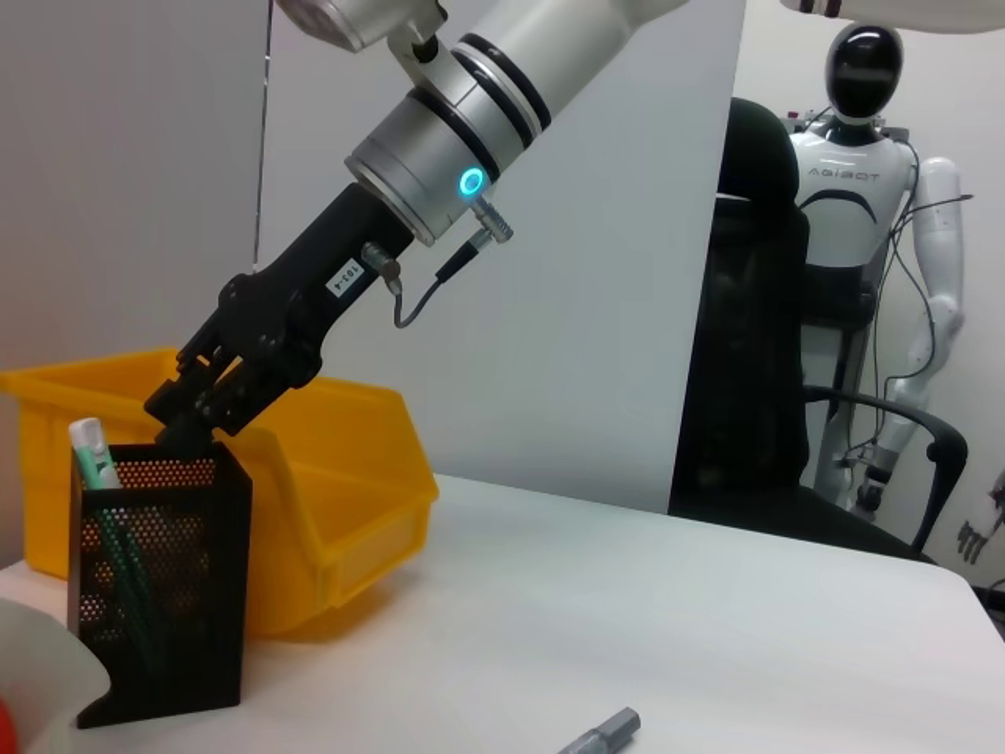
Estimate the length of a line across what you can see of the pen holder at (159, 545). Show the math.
Physical span ≈ 12.5 cm
Edges: (155, 717), (162, 452)
Apparent span = √((162 - 155)² + (717 - 452)²) = 265 px
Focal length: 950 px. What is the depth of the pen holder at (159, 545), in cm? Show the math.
Distance from the camera = focal length × physical span / apparent span = 950 × 12.5 / 265 = 44.8 cm
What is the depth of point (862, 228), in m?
2.255
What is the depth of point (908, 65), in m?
2.455
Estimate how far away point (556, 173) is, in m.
0.828
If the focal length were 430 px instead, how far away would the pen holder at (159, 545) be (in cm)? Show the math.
Distance from the camera = focal length × physical span / apparent span = 430 × 12.5 / 265 = 20.3 cm
